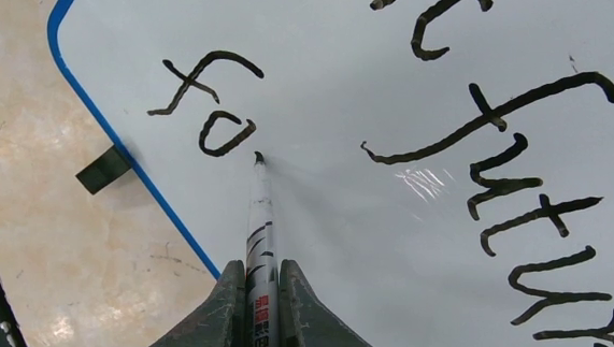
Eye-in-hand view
Q: what is the distance from camera to pixel (243, 116) minus the distance to pixel (368, 8)
[millimetres] Format: JSON
A: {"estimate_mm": 42}
Q: What's the depth of pixel (339, 90) in this frame (millimetres)? Format: JSON
A: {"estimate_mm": 154}
Q: What's the range from the camera to pixel (474, 331) (millimetres)? Format: JSON
A: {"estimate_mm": 177}
